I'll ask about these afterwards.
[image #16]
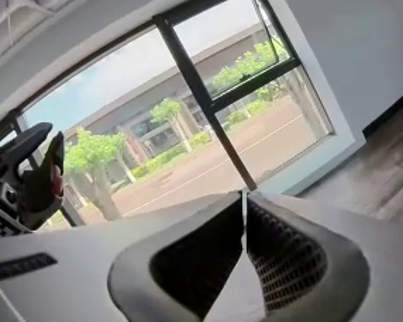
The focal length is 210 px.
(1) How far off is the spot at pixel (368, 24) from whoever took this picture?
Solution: 1.10 meters
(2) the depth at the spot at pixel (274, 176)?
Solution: 1.82 meters
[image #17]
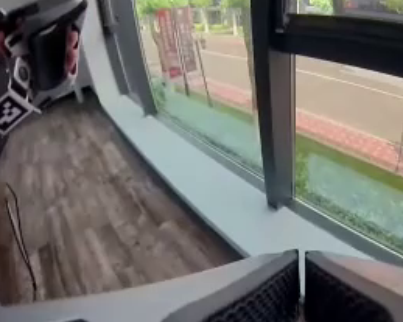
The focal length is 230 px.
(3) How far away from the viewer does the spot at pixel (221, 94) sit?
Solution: 1.24 meters
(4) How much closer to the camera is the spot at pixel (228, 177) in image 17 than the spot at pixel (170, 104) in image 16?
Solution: 0.34 meters
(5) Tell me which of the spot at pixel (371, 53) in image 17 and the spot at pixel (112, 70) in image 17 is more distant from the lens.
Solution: the spot at pixel (112, 70) in image 17
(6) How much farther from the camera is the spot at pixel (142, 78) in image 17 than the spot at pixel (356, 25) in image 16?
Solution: 1.00 meters
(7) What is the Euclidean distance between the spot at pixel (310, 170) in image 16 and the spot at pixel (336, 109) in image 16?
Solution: 0.52 meters
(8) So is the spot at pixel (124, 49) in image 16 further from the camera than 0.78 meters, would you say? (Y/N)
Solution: Y
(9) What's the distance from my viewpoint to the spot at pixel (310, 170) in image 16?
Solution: 1.54 meters
